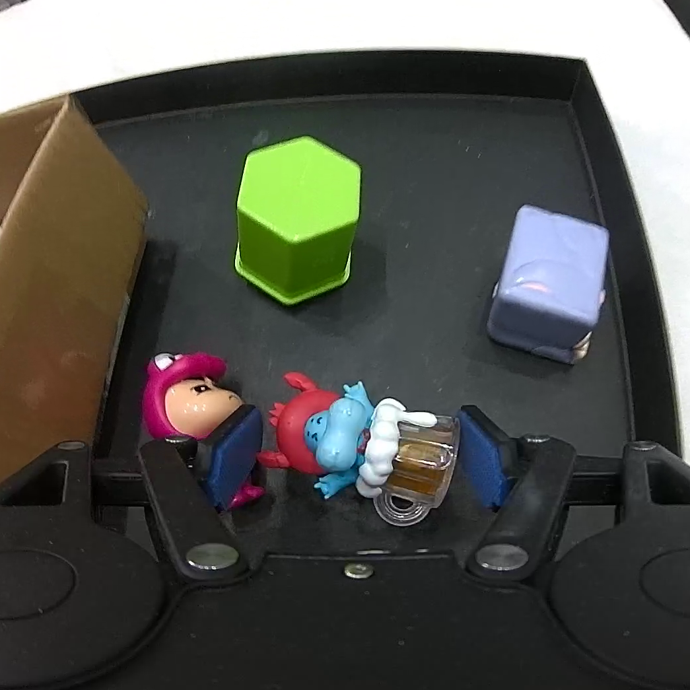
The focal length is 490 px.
The purple cube toy is not as close as the pink figurine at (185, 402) to which side edge of the photo, right or left?
A) right
B) left
Answer: B) left
In a photo editor, should I drag the pink figurine right or left to bring it horizontally closer to the green hexagonal block at (298, 193)?
A) right
B) left
Answer: A) right
If you traced a finger across the picture starting from its right side, would it hit the purple cube toy after the green hexagonal block at (298, 193)?
A) yes
B) no
Answer: B) no
